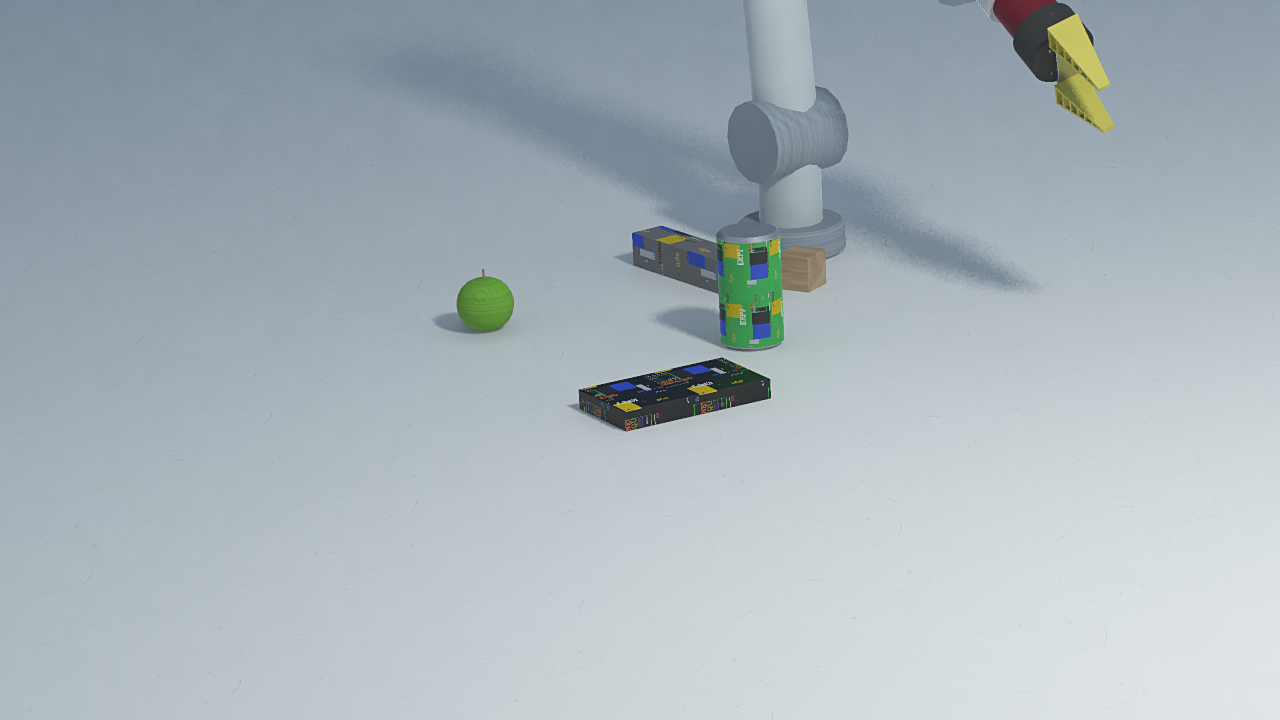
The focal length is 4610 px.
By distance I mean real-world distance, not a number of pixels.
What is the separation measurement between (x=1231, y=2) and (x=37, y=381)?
6.661 feet

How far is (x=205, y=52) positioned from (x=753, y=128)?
4.349 ft

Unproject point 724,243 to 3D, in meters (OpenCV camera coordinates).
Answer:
(0.087, -0.119, 4.719)

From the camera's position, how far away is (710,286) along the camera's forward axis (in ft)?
16.266

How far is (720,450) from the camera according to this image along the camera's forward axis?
4445 millimetres

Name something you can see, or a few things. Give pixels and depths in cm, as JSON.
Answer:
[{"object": "box", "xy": [677, 256], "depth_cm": 499.6}]

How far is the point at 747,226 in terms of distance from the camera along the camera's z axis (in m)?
4.750

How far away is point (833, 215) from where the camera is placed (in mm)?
5097

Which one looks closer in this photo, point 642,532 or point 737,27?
point 642,532

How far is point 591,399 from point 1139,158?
1086 mm

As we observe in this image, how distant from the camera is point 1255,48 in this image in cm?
588.6

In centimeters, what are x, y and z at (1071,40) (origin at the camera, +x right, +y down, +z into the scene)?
(43.2, -32.0, 460.8)

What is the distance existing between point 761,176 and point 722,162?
0.442 meters

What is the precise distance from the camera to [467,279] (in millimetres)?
5048

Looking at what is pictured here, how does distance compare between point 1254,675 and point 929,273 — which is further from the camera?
point 929,273

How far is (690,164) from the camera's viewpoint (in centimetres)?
546.9

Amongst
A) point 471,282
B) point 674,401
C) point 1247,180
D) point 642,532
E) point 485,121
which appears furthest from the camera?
point 485,121

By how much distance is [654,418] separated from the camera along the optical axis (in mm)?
4526
